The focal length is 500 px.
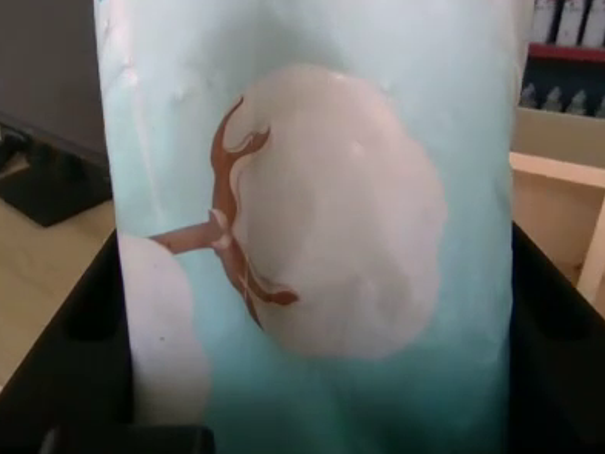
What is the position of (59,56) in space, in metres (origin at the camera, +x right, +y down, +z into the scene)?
(-0.329, -0.231, 0.648)

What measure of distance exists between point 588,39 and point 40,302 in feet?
6.068

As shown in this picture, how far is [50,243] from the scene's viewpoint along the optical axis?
662mm

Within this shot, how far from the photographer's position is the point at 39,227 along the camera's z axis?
0.701 meters

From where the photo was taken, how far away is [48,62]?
0.668m

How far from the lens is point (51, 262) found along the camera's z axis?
627 millimetres

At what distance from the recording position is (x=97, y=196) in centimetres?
75.4

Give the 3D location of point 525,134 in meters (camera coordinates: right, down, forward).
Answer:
(0.217, -0.091, 0.499)

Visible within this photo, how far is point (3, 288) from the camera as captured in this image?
0.583 meters

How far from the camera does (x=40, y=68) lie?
2.241 feet

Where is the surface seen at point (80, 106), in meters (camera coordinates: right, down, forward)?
(-0.288, -0.155, 0.626)

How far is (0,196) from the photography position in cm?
77.5

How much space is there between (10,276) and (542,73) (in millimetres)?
1906

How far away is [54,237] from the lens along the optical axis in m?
0.676
